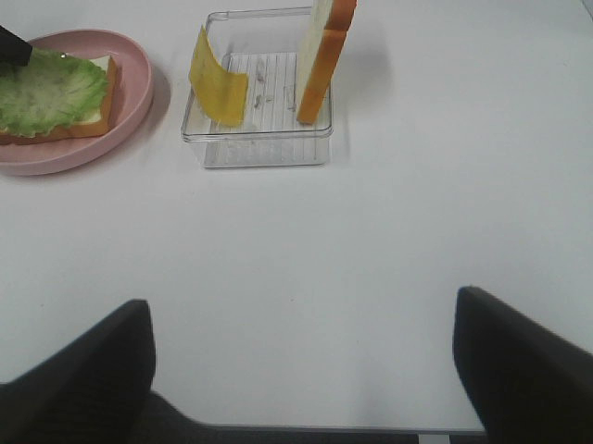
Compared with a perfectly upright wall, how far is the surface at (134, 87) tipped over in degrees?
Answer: 68
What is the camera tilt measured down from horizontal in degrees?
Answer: 56
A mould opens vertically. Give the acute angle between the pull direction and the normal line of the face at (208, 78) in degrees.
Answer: 81
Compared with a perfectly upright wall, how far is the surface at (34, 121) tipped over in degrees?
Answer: 83
